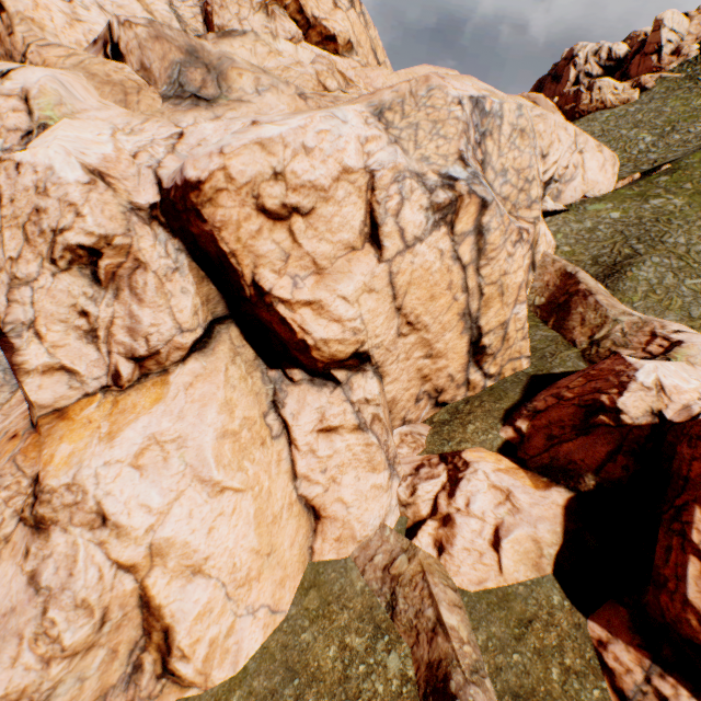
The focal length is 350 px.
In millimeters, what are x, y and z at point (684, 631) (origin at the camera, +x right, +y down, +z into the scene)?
(9434, 7947, 9914)

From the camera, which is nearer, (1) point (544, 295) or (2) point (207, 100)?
(2) point (207, 100)

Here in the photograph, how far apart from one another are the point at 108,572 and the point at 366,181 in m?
15.2

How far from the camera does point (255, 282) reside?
42.5ft

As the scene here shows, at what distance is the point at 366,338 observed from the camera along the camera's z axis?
14141 mm

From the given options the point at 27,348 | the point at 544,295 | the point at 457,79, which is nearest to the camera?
the point at 27,348

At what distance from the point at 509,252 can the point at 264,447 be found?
46.9ft

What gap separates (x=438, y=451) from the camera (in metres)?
17.7

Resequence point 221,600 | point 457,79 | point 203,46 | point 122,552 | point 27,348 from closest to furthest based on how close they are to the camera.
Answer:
point 122,552 < point 221,600 < point 27,348 < point 457,79 < point 203,46

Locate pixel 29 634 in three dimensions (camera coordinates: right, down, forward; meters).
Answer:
(-8.68, 7.67, 9.46)

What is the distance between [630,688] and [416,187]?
1739 centimetres

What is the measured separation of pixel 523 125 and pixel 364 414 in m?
15.8

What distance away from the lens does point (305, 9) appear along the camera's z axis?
2948cm

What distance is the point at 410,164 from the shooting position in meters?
14.1

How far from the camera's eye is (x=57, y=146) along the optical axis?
12.2 meters

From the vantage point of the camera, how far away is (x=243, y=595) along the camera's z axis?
12047 mm

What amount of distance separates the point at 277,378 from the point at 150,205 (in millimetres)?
8492

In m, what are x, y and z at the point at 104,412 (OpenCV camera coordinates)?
(-9.01, 2.27, 12.84)

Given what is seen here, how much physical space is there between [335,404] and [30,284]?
39.6ft

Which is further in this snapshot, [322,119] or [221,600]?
[322,119]

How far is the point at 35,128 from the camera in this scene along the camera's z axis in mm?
15094

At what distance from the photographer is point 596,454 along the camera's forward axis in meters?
14.3

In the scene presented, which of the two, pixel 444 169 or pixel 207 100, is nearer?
pixel 444 169
